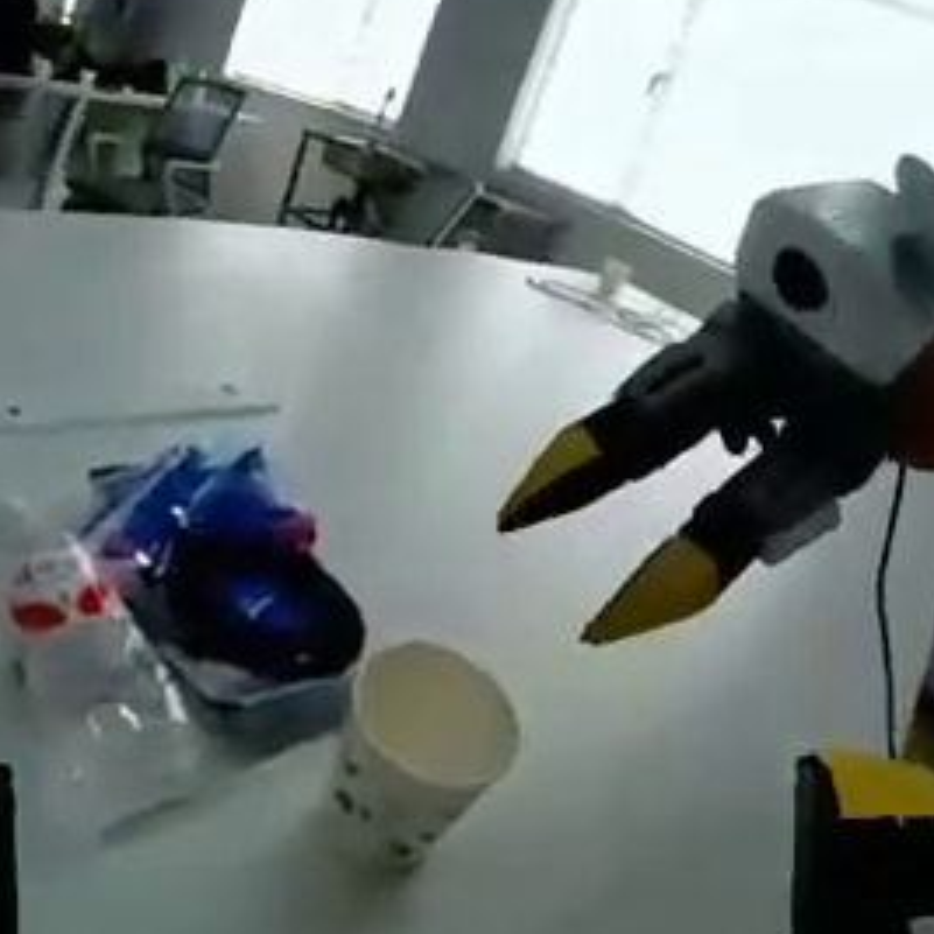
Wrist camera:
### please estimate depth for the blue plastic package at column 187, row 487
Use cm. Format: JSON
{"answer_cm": 41.9}

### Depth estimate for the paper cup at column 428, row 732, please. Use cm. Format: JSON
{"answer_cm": 25.5}

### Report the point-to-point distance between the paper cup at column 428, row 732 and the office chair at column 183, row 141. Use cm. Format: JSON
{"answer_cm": 305.9}

